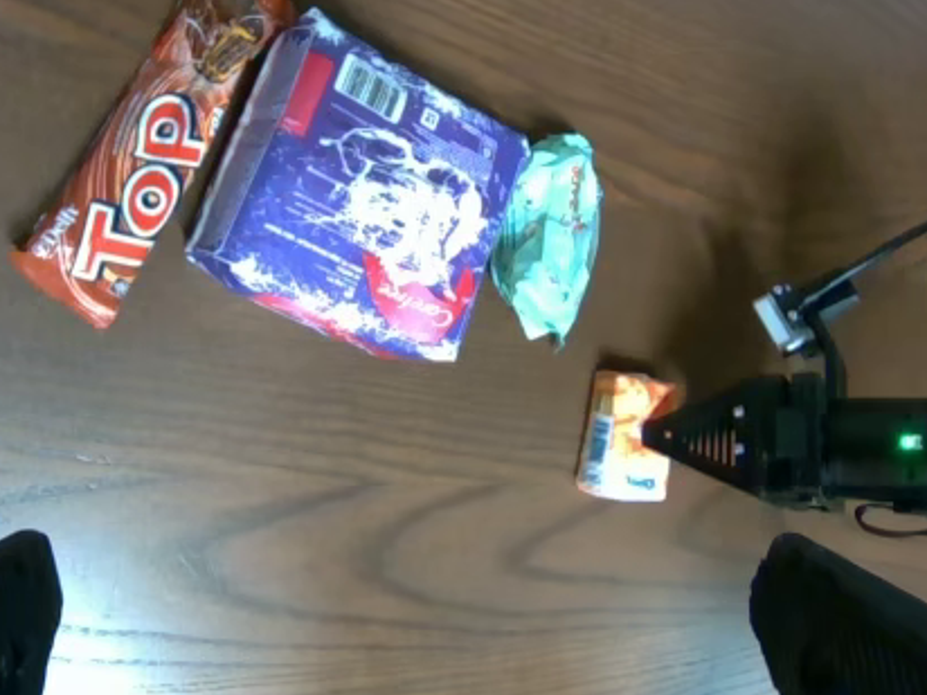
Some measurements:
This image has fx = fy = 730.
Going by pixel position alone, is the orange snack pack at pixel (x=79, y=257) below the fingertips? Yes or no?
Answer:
No
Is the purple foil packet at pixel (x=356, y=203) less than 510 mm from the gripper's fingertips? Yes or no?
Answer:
Yes
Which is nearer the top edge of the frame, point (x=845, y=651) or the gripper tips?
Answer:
The gripper tips
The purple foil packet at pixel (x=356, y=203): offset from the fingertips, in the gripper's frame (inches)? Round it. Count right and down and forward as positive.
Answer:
-1, 1, 9
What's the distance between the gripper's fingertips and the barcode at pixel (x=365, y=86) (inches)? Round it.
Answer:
10
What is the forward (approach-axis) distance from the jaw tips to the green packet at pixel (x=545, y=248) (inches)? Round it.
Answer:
11
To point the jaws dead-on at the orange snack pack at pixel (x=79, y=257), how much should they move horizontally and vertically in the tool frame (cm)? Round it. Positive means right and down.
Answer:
-13, 4
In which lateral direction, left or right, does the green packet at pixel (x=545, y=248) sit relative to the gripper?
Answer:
right
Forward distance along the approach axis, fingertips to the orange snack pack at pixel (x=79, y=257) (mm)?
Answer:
210
